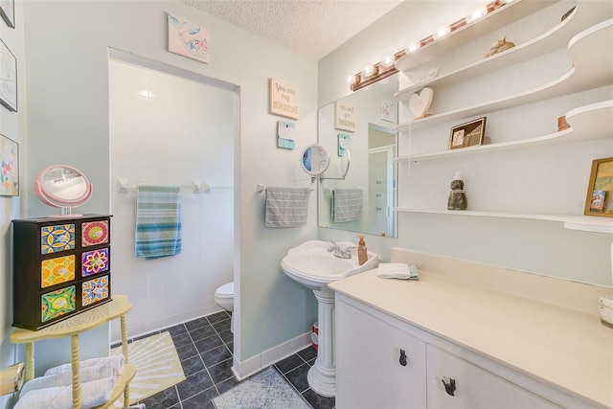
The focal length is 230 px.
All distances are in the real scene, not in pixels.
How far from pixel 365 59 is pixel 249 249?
5.34 feet

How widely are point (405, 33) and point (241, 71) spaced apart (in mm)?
1096

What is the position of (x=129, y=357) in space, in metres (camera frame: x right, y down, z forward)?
(-1.39, 1.20, 1.81)

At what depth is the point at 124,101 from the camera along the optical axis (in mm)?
2010

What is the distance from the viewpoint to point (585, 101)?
0.87 m

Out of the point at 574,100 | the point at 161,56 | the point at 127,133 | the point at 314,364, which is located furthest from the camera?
the point at 127,133

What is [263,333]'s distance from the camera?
5.68ft

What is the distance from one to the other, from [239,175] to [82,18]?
1058 mm

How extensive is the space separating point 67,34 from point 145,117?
1080 millimetres

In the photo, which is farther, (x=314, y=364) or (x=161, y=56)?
(x=314, y=364)

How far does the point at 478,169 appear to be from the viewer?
1.15 meters

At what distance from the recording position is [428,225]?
1.35 meters

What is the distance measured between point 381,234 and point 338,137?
2.81ft

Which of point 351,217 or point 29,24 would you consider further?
point 351,217

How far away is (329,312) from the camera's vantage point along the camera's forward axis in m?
1.51

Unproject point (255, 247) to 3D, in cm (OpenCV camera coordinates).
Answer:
(-38, 32, 170)

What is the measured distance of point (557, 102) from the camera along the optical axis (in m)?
0.93

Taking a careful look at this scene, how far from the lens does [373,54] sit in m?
1.64

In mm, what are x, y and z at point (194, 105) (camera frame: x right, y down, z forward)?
(-1142, -1010, 2359)

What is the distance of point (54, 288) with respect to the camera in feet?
2.87

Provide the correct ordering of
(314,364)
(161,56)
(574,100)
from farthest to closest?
(314,364) > (161,56) > (574,100)

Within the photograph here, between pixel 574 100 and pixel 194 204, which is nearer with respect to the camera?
pixel 574 100

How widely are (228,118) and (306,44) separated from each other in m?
1.20
